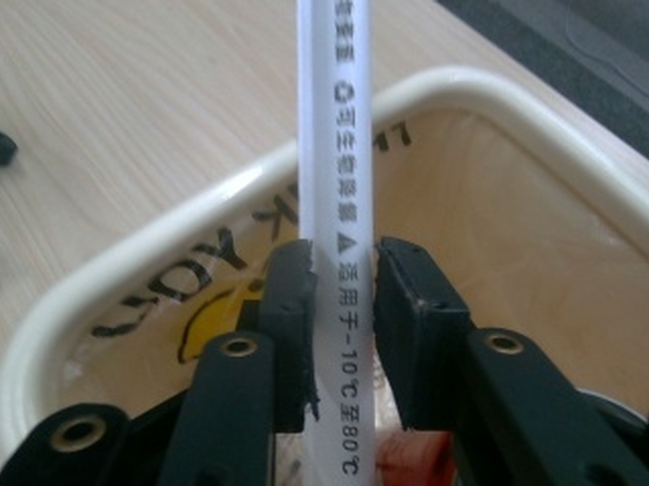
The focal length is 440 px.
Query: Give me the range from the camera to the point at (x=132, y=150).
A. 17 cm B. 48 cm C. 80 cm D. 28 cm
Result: D
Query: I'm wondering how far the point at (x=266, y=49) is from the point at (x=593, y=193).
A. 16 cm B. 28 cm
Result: B
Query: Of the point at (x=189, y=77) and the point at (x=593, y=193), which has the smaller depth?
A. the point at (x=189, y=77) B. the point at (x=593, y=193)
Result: B
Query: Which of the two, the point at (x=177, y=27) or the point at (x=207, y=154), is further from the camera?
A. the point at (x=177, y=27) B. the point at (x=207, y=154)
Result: A
